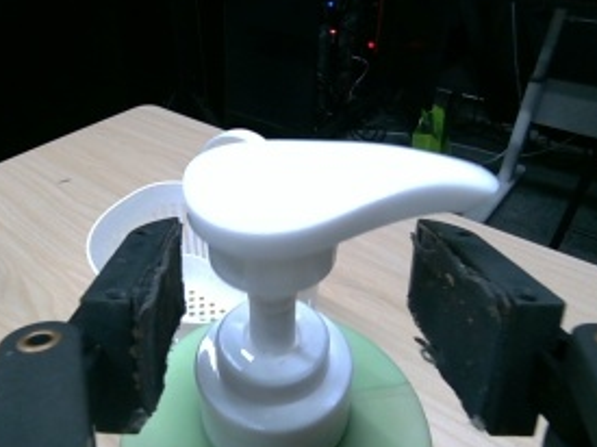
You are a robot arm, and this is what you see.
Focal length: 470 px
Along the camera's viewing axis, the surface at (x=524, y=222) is 1.6 m out.
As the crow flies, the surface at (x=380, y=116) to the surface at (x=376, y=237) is 1.7 m.
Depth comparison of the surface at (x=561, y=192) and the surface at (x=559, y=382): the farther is the surface at (x=561, y=192).
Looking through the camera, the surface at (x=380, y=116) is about 2.1 m away.
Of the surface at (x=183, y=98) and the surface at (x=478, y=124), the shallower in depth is the surface at (x=183, y=98).
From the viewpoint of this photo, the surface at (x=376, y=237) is 0.5 m away.
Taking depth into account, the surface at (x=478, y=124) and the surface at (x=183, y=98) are 1.3 m apart.
